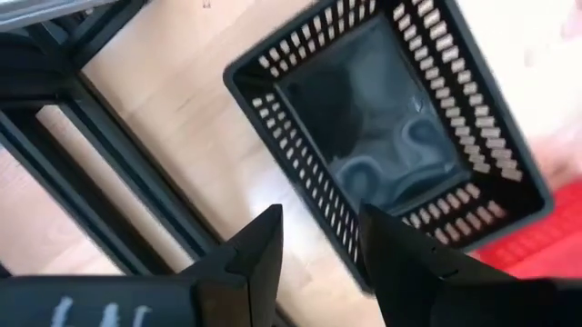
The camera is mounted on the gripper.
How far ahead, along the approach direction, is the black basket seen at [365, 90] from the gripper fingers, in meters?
0.106
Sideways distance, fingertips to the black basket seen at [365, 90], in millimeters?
right by 36
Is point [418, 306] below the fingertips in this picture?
yes
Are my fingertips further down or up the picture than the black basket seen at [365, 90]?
down
